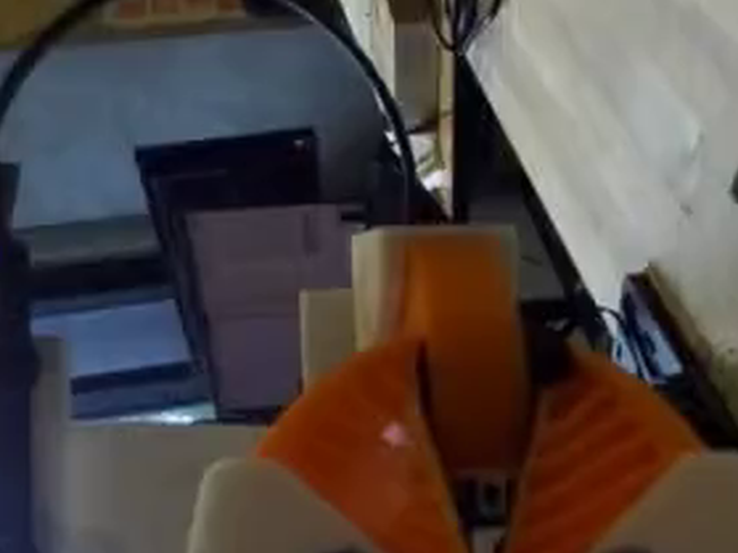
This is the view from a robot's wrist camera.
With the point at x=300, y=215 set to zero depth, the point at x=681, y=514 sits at -1.1 metres.
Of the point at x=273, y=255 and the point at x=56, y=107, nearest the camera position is the point at x=273, y=255.
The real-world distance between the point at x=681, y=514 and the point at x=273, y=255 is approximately 1.1 metres.
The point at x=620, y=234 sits 0.5 metres from the camera.
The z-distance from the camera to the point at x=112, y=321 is 3.4 metres.
